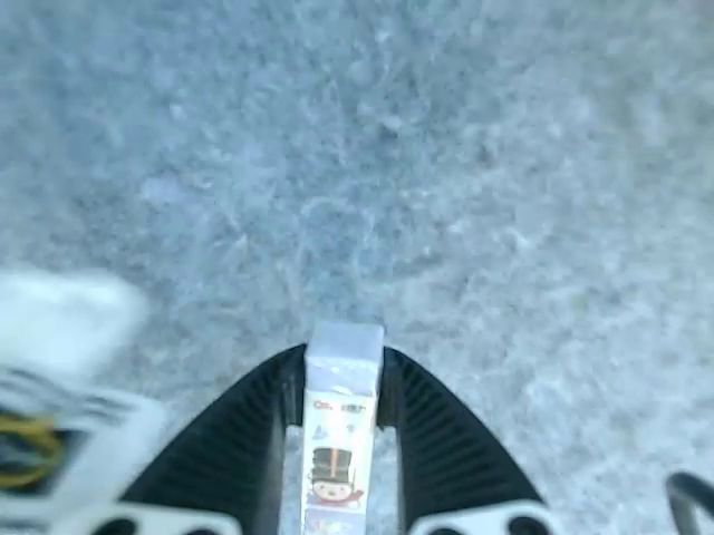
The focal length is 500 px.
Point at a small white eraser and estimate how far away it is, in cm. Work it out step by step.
Position in the image: (337, 402)
Endpoints: (303, 427), (373, 432)
Apparent span = √((373 − 303)² + (432 − 427)²) = 70 px
True span ≈ 1.7 cm
Depth = focal length × true span ÷ apparent span = 500 × 1.7 ÷ 70 = 12.1 cm
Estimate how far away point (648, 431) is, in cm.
17.6
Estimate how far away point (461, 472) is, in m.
0.088
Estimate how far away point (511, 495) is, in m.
0.082
